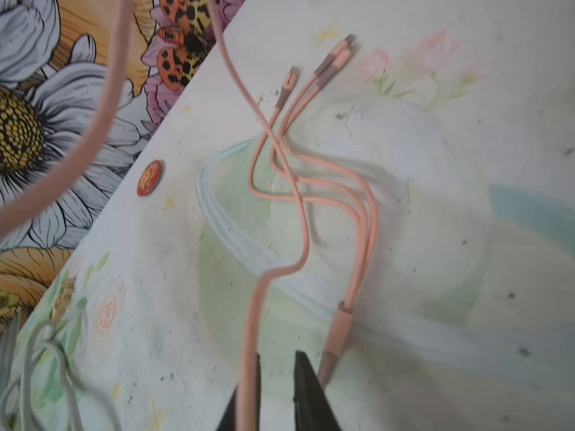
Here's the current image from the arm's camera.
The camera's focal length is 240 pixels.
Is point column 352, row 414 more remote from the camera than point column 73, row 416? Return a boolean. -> false
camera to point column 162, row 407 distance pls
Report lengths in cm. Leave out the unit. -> 16.7
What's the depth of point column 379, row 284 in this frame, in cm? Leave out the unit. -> 12.5
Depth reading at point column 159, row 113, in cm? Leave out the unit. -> 40.4
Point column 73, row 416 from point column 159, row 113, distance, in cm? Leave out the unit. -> 38.9
